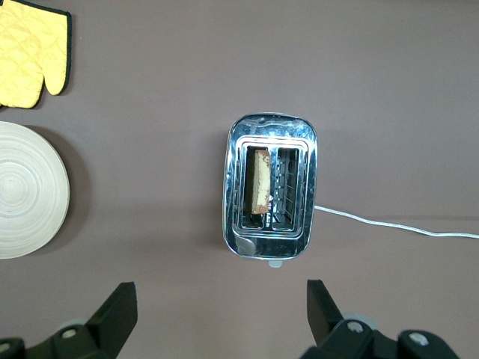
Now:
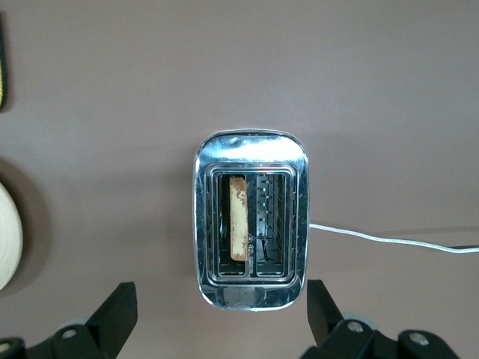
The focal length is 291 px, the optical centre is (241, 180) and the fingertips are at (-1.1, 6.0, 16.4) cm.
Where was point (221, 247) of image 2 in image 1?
[244, 206]
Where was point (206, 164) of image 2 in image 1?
[238, 137]
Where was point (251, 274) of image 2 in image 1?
[267, 227]
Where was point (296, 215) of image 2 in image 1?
[306, 182]
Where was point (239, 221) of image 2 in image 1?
[264, 178]
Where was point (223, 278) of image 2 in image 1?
[245, 230]
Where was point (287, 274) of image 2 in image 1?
[296, 230]
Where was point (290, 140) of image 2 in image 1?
[304, 123]
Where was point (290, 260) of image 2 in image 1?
[299, 219]
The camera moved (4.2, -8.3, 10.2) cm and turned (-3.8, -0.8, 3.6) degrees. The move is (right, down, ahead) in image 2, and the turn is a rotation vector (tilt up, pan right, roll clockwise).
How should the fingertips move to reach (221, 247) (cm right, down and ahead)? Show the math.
In image 1: (244, 206)
Lens distortion: small
Without the rotation = (244, 206) rotated by (3.8, 0.8, -3.6) degrees = (249, 186)
Shift in y = 186 - 247 = -61 px
Pixels from centre = 186 - 180 = 6 px
Depth = (focal length * move down - pixels from centre * move ahead) / shift = (291 * (-8.3) - 6 * 10.2) / (-61) = (-2415.3 - 61.2) / (-61) = -2476.5 / (-61) = 40.6 cm
Right of the camera = (x - centre x) * depth / focal length = (221 - 241) * 40.6 / 291 = -2.8 cm
Down from the camera = (y - centre y) * depth / focal length = (247 - 180) * 40.6 / 291 = 9.3 cm
From the fingertips = (right, down, depth) - fingertips = (-2.8, 9.3, 40.6) - (-1.1, 6.0, 16.4) = (-1.7, 3.3, 24.2) cm
Between the fingers? no
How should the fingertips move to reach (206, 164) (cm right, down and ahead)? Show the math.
In image 1: (238, 137)
Lens distortion: small
Without the rotation = (238, 137) rotated by (3.8, 0.8, -3.6) degrees = (239, 117)
Shift in y = 117 - 164 = -47 px
Pixels from centre = 117 - 180 = -63 px
Depth = (focal length * move down - pixels from centre * move ahead) / shift = (291 * (-8.3) - (-63) * 10.2) / (-47) = (-2415.3 - (-642.6)) / (-47) = -1772.7 / (-47) = 37.7 cm
Right of the camera = (x - centre x) * depth / focal length = (206 - 241) * 37.7 / 291 = -4.5 cm
Down from the camera = (y - centre y) * depth / focal length = (164 - 180) * 37.7 / 291 = -2.1 cm
From the fingertips = (right, down, depth) - fingertips = (-4.5, -2.1, 37.7) - (-1.1, 6.0, 16.4) = (-3.4, -8.1, 21.3) cm
Between the fingers? no
